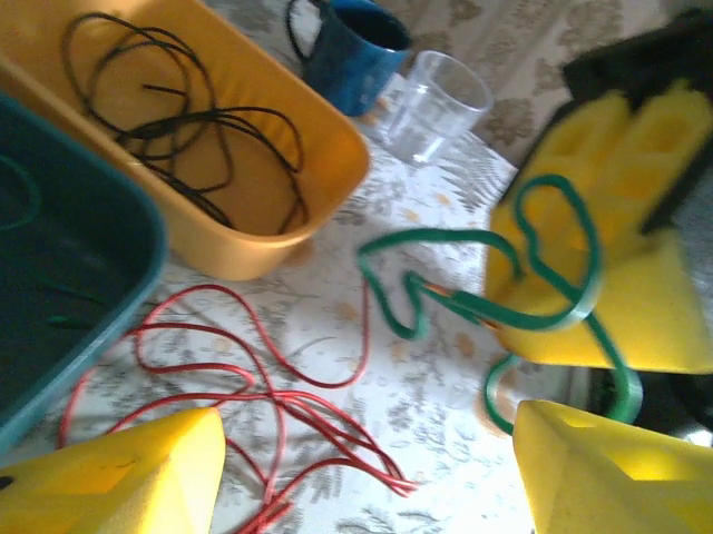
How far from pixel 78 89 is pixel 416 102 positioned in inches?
11.02

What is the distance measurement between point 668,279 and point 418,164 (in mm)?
400

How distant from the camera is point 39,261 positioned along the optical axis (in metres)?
0.238

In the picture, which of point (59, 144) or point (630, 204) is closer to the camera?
point (630, 204)

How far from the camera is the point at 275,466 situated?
9.33 inches

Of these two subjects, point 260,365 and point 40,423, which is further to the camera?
point 260,365

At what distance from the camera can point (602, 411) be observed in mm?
371

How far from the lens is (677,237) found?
0.246 feet

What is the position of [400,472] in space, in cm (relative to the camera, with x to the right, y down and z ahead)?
(2.5, 12.7, 26.8)

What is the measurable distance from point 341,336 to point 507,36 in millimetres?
452

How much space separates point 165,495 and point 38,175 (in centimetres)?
23.2

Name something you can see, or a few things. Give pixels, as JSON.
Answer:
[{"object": "black cable", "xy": [191, 117]}]

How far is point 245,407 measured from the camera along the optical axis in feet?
0.819

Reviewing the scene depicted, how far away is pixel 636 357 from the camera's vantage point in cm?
8.9

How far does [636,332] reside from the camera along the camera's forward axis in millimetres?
85

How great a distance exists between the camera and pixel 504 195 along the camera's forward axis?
0.123 metres

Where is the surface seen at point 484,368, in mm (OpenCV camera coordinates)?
(100, 82, 349)

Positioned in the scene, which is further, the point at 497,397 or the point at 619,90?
the point at 497,397
